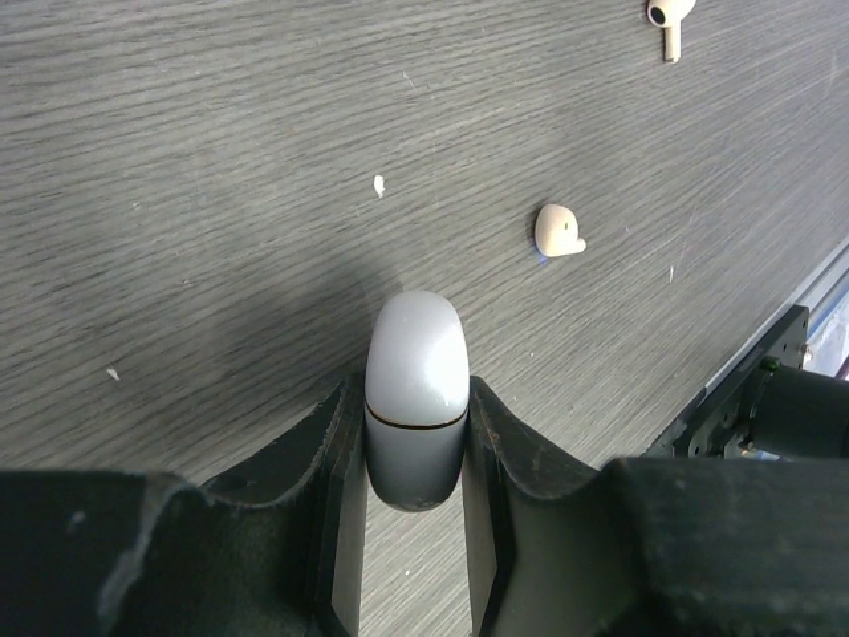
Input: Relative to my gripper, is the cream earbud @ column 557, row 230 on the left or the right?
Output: right
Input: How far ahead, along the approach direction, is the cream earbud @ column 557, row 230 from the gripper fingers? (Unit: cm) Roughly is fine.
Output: 6
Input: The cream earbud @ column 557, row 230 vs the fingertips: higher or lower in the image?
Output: higher
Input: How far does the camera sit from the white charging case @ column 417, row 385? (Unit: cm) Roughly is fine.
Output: 11
